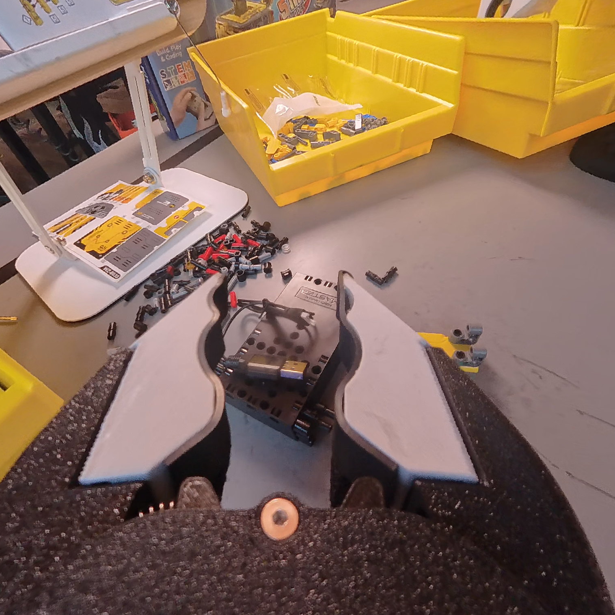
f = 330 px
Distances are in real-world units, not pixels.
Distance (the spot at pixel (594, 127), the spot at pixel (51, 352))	51.7 centimetres
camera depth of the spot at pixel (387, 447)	6.8 centimetres
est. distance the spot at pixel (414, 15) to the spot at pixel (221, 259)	43.4 centimetres
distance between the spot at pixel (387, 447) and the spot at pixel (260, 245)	26.1 centimetres
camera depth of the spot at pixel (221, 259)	29.2 centimetres
